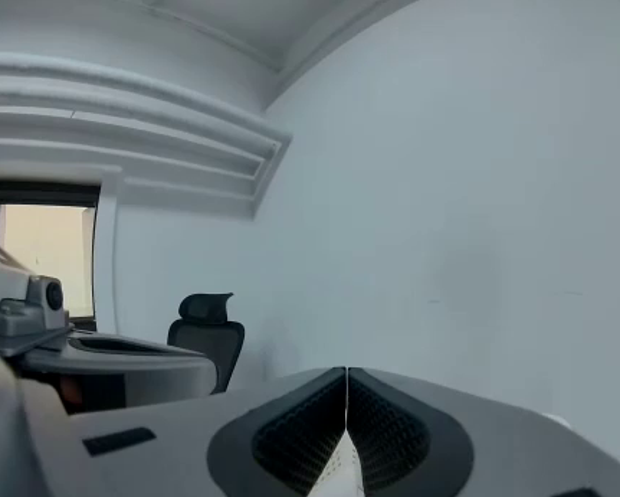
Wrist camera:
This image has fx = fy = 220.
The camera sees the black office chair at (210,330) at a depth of 992 mm.
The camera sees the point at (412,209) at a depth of 745 mm.
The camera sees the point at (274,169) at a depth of 1470 mm.
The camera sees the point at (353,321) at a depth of 928 mm.
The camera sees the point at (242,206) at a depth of 1626 mm.
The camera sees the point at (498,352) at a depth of 483 mm.
